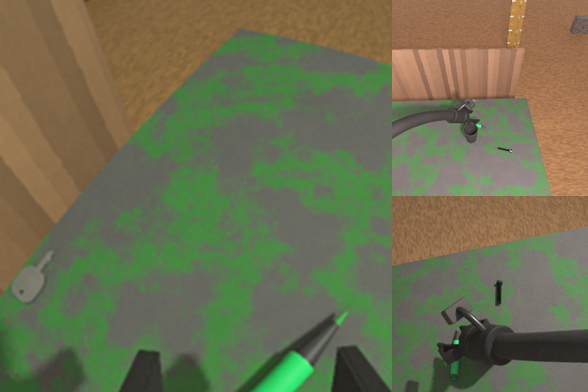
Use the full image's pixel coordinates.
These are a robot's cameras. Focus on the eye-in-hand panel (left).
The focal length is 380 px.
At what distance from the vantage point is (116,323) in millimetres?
246

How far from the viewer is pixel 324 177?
284 mm

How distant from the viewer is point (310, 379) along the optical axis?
0.200m

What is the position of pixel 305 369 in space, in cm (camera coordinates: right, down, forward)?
(6.0, 9.5, 19.1)

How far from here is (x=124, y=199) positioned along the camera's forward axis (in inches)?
12.13

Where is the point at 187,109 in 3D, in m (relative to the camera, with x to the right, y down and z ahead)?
(-0.009, -0.082, 0.360)

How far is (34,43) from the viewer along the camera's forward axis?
1.737ft

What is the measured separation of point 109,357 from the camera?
0.761ft

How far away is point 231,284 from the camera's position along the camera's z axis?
247 mm

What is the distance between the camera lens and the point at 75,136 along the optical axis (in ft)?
2.227

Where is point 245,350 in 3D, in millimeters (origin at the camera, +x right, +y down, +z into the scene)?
(29, 94, 219)

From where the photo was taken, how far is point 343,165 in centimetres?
28.8
